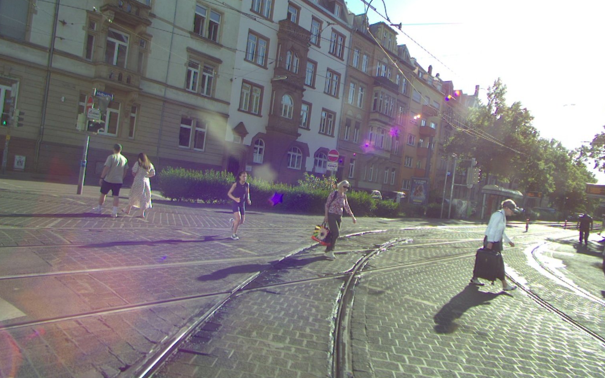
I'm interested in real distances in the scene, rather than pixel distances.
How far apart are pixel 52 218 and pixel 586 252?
21.8 meters

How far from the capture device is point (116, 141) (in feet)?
78.7

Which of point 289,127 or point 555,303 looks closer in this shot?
point 555,303

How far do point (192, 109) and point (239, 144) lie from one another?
5.06 meters

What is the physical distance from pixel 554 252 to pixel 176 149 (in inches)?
895

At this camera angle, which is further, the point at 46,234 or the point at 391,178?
the point at 391,178

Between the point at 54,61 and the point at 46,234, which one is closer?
the point at 46,234

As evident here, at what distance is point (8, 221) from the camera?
8.54 meters

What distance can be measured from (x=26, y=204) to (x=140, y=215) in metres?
3.57

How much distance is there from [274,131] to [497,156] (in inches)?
1166

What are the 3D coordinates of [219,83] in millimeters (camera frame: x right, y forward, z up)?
(-6143, 29063, 7522)

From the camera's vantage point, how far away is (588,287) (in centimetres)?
963

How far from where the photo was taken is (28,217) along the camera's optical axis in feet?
30.3

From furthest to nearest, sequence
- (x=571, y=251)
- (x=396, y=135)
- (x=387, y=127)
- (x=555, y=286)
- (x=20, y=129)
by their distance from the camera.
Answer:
(x=396, y=135) → (x=387, y=127) → (x=20, y=129) → (x=571, y=251) → (x=555, y=286)

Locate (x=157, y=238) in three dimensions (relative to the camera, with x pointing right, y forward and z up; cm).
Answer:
(-324, 885, -105)

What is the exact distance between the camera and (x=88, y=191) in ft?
58.4

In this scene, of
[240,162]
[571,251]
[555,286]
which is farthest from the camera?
[240,162]

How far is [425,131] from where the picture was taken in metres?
53.3

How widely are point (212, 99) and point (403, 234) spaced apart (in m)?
18.3

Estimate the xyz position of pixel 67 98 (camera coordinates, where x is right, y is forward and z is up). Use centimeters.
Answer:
(-1294, 2176, 481)

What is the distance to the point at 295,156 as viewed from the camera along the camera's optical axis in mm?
36454

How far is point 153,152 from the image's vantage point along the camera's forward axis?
1017 inches

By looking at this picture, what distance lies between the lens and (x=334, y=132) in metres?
40.0
